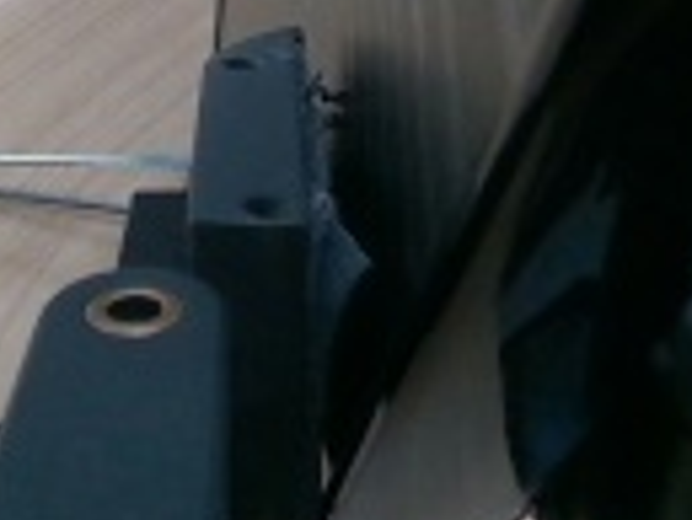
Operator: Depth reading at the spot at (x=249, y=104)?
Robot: 98 millimetres.
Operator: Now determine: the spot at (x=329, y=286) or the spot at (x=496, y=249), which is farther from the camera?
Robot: The spot at (x=329, y=286).
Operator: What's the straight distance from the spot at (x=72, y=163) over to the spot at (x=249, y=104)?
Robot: 222 millimetres.
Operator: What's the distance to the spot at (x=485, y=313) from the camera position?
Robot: 73 millimetres.
